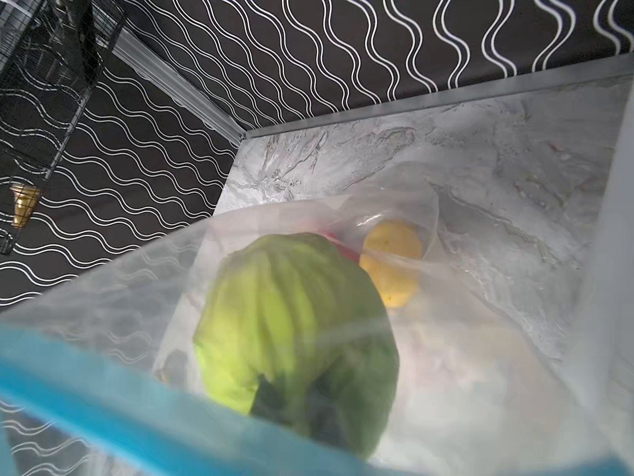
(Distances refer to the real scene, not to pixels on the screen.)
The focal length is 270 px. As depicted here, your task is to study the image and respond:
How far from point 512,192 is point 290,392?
27.7cm

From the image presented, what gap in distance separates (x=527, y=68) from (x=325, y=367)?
383 millimetres

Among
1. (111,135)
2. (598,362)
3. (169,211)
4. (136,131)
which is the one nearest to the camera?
(598,362)

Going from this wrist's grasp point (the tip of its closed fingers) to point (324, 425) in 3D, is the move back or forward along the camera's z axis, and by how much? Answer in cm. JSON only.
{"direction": "back", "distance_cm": 2.5}

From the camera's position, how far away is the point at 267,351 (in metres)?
0.084

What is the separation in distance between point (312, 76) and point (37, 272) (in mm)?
568

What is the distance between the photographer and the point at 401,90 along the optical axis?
1.289 ft

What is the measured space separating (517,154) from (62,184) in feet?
2.183

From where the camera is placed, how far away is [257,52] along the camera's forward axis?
1.358 feet

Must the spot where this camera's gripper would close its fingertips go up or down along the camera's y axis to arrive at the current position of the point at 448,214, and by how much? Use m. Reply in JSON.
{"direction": "up", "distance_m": 0.071}

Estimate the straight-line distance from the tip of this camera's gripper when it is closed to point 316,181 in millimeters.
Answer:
353

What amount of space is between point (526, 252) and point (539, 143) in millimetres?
99

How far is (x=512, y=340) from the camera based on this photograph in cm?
23.2

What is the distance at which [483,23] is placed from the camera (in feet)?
0.938

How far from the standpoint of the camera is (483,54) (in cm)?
31.3

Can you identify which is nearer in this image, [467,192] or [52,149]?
[467,192]

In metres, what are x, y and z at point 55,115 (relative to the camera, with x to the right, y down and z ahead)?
(-0.451, -0.197, 0.408)

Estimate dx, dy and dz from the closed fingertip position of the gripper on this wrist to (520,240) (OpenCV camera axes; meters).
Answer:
(0.186, -0.047, 0.157)

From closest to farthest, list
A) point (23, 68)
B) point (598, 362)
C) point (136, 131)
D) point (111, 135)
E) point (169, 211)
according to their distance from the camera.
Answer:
point (598, 362) < point (23, 68) < point (111, 135) < point (136, 131) < point (169, 211)

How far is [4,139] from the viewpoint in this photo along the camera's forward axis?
14.41 inches

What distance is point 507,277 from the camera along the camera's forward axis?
24.9cm

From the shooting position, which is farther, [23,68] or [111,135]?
[111,135]

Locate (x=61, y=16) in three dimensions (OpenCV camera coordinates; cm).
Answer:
(-33.4, -27.1, 30.7)

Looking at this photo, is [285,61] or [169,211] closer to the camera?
[285,61]

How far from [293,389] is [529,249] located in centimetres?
25.0

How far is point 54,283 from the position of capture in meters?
0.439

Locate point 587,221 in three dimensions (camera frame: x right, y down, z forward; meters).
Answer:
(0.210, -0.013, 0.233)
